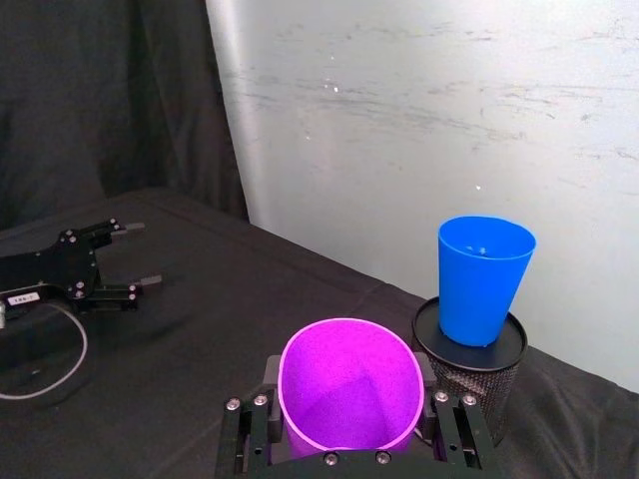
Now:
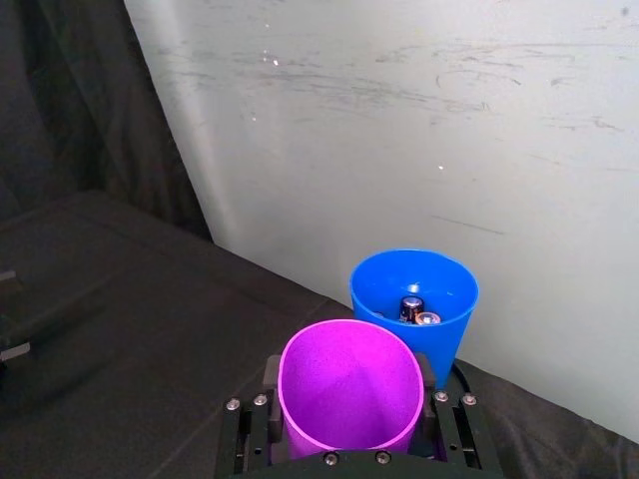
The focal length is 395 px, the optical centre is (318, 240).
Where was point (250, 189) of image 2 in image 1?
[293, 201]
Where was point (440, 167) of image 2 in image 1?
[478, 187]
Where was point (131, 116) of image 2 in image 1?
[199, 126]
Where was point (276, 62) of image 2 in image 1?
[336, 89]
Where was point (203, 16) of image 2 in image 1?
[274, 46]
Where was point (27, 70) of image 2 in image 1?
[125, 78]
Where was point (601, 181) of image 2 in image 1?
[622, 204]
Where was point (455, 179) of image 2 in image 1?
[491, 198]
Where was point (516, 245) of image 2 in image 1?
[542, 261]
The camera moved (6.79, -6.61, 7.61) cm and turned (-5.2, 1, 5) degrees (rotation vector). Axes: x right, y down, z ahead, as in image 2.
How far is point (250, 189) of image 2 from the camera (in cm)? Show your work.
Same point in image 1: (293, 201)
Lens distortion: small
Corrected for the turn = (293, 201) rotated by (5.2, -1, -5) degrees = (281, 167)
Shift in x = 281 − 250 = 31 px
Pixels from centre = 281 − 318 = -37 px
Depth = (focal length × move right − pixels from centre × move ahead) / shift = (395 × 6.79 − (-37) × 7.61) / 31 = (2682.05 − (-281.57)) / 31 = 2963.62 / 31 = 95.6 cm
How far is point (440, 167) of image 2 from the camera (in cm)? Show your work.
Same point in image 1: (478, 187)
Lens distortion: small
Corrected for the turn = (478, 187) rotated by (5.2, -1, -5) degrees = (466, 137)
Shift in y = 137 − 167 = -30 px
Pixels from centre = 137 − 240 = -103 px
Depth = (focal length × move down − pixels from centre × move ahead) / shift = (395 × (-6.61) − (-103) × 7.61) / (-30) = (-2610.95 − (-783.83)) / (-30) = -1827.12 / (-30) = 60.9 cm
